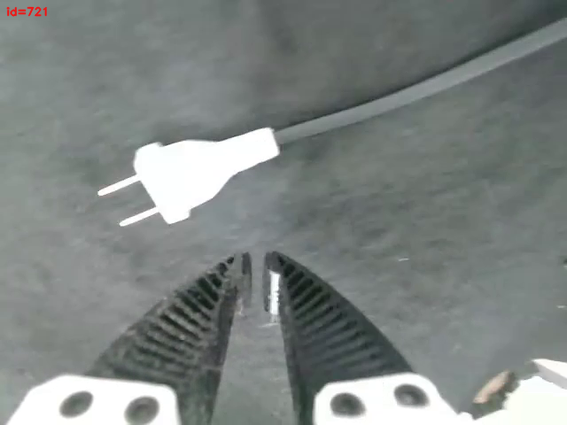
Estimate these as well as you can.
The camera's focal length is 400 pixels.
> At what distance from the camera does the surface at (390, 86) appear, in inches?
4.8
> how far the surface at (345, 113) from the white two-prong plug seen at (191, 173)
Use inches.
2.1
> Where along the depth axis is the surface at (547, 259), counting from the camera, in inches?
6.9
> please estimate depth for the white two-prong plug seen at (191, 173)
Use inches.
5.2
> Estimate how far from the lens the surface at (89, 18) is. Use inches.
4.2
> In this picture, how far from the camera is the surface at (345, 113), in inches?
5.0
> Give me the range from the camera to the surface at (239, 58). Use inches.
4.5
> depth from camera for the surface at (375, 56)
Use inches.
4.6
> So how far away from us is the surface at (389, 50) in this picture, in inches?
4.6
